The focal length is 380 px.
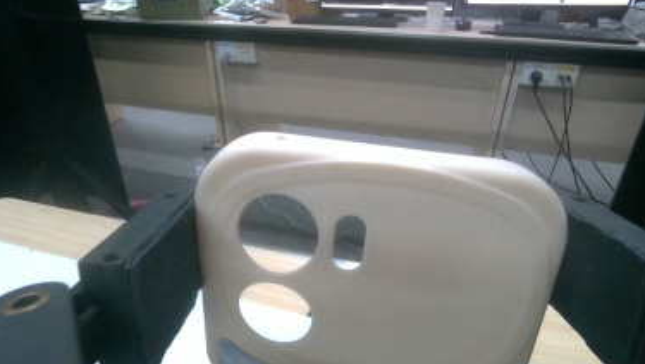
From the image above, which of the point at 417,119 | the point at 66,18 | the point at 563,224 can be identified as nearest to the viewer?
the point at 563,224

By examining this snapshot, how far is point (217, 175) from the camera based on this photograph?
0.084m

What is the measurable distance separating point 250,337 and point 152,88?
6.317ft

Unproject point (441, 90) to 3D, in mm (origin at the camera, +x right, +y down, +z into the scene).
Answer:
(454, -352, 1412)

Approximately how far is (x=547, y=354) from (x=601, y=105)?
1.258 metres

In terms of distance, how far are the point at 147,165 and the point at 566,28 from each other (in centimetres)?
205.1

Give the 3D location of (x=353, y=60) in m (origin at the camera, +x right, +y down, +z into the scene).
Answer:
(0.122, -0.476, 1.456)

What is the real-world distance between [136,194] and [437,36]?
58.61 inches

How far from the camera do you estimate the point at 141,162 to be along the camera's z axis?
2093 millimetres

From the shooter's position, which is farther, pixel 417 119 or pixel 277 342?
pixel 417 119

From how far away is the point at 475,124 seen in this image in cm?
144.3

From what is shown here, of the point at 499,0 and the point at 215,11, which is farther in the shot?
the point at 215,11

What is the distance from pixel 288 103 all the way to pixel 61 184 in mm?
933

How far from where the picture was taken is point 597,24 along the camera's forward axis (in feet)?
4.637

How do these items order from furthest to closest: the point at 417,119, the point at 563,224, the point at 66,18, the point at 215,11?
the point at 215,11 → the point at 417,119 → the point at 66,18 → the point at 563,224

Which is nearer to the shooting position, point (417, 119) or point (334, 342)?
point (334, 342)

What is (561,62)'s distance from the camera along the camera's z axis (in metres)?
1.101

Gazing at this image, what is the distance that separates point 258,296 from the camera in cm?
37.5

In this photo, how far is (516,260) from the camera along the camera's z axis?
0.076 m

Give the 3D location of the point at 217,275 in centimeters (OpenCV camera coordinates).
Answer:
(-2.5, 2.2, 9.0)

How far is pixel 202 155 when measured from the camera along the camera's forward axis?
7.090ft

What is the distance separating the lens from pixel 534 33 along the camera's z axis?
128.1 centimetres

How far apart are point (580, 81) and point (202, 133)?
80.45 inches
